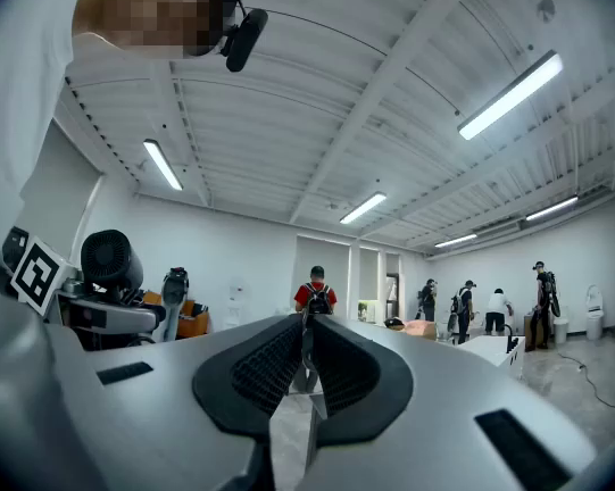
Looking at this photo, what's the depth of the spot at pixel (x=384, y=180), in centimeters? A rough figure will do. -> 235 cm
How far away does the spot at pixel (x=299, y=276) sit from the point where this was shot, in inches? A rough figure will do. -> 150 in
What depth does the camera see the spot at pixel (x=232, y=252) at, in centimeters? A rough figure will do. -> 338 cm
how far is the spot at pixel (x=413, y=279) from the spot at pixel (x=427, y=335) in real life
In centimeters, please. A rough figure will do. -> 223 cm
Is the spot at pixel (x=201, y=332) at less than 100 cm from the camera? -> nope
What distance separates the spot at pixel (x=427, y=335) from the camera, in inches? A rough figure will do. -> 111 in
